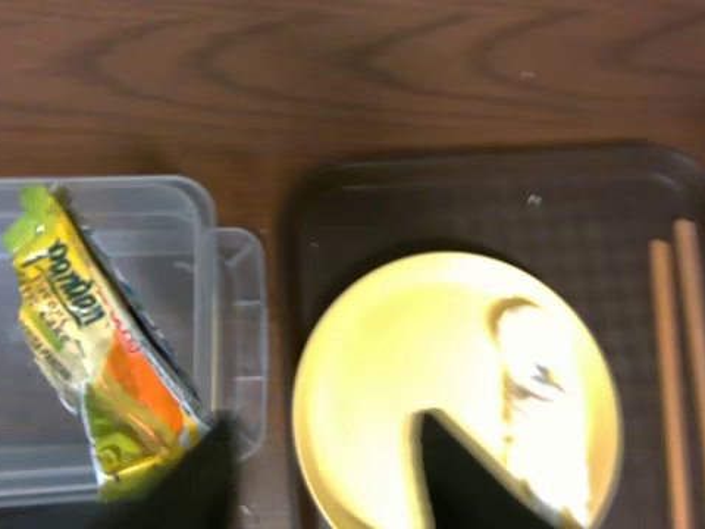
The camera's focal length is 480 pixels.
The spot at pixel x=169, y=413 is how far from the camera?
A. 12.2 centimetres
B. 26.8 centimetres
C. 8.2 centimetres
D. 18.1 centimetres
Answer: D
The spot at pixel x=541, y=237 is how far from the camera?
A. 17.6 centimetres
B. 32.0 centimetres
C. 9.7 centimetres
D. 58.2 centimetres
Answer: B
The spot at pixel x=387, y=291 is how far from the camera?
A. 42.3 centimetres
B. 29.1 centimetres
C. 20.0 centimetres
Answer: B
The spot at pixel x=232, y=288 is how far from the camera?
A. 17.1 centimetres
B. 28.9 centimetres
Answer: B
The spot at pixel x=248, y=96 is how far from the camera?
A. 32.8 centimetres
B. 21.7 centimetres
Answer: A
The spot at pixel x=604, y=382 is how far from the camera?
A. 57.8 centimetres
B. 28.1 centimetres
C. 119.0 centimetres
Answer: B
